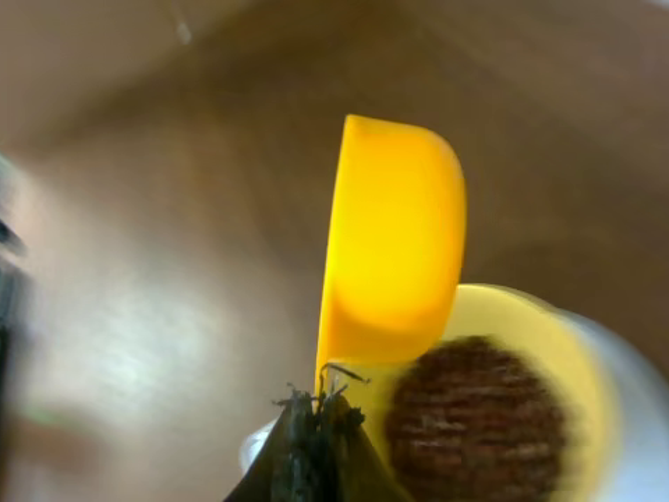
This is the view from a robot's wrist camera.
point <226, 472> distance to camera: 31 cm
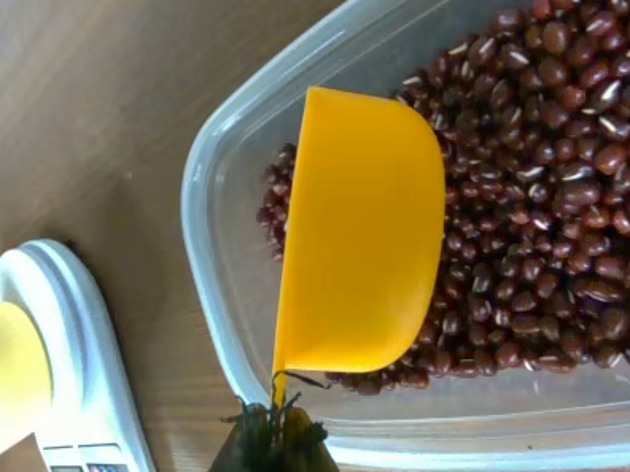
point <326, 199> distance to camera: 11 cm
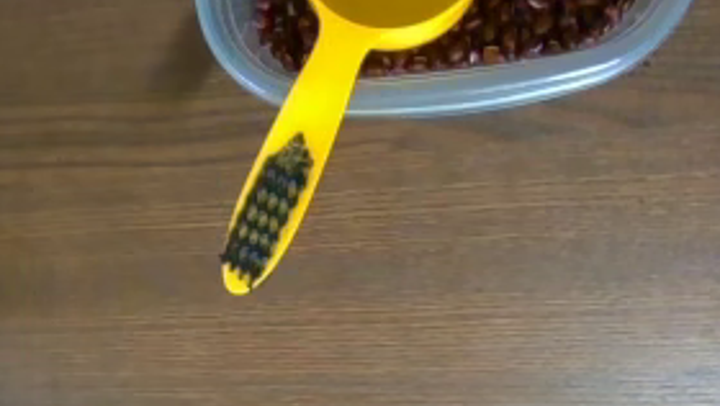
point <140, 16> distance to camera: 35 cm
